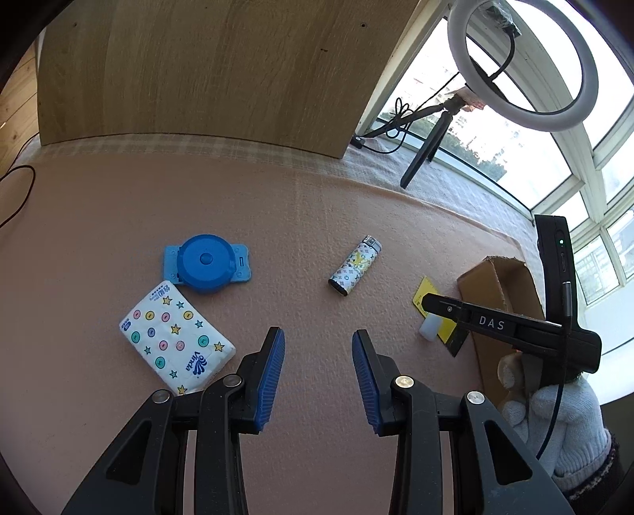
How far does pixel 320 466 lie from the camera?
0.15 m

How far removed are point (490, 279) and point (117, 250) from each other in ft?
1.34

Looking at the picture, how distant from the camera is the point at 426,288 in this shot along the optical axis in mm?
278

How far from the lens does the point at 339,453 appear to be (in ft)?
0.53

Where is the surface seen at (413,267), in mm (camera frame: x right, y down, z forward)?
(117, -4, 286)

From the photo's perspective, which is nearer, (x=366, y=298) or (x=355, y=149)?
(x=366, y=298)

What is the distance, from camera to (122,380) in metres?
0.13

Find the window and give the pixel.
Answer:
(495,150)

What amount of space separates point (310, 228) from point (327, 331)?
0.11 meters

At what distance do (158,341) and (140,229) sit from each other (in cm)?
12.1

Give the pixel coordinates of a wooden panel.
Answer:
[206,71]

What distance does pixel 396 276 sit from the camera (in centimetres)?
26.8

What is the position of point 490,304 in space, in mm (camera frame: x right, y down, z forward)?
(214, 42, 246)

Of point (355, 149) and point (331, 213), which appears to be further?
point (355, 149)

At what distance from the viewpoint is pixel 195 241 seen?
18.2cm

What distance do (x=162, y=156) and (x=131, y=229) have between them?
0.12 meters

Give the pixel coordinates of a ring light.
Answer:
[522, 63]

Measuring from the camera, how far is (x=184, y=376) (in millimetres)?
129

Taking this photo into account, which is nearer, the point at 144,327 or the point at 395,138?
the point at 144,327

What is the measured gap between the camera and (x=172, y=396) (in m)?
0.07
